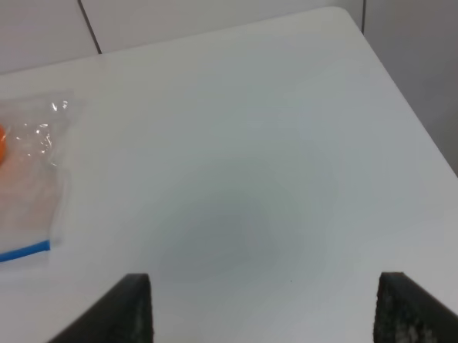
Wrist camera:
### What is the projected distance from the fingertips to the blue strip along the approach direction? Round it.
The remaining forward travel before the fingers are even with the blue strip is 11 inches.

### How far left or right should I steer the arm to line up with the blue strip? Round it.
The side offset from the fingertips to the blue strip works out to 7 inches left.

